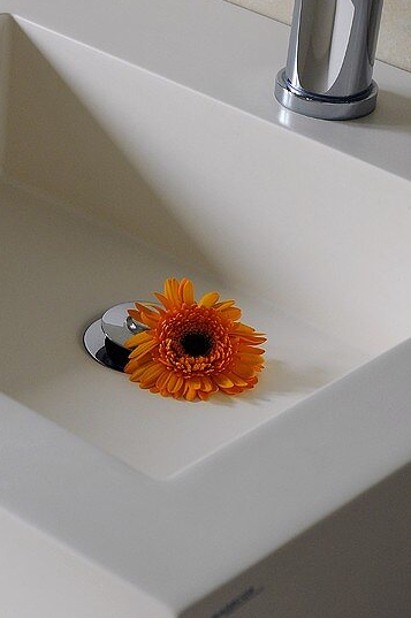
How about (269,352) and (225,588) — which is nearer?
(225,588)

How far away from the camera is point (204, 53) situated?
102cm

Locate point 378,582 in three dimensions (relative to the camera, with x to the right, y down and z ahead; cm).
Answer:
(8, 13, 68)

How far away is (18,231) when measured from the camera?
1.03m

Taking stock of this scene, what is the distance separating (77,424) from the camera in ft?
2.78

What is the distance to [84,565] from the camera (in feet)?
1.90

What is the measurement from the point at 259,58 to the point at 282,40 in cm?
4

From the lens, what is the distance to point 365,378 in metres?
0.71

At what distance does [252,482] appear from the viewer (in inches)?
25.0

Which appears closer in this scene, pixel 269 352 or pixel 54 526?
pixel 54 526

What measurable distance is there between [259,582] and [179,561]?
38 millimetres

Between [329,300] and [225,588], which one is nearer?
[225,588]

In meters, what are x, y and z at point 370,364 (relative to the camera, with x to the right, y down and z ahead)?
(0.08, 0.03, 0.72)

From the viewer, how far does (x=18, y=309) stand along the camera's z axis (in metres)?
0.94

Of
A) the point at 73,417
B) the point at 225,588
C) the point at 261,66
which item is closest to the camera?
the point at 225,588

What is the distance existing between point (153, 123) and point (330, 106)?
13 centimetres

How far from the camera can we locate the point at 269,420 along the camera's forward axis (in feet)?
2.21

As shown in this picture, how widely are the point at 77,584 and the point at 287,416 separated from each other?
0.15 metres

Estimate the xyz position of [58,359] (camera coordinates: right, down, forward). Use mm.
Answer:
(-93, 32, 899)

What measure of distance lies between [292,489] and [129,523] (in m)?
0.08

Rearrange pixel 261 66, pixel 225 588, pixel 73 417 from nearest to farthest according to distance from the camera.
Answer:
pixel 225 588
pixel 73 417
pixel 261 66

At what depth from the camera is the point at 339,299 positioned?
36.9 inches

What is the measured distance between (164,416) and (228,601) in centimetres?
28
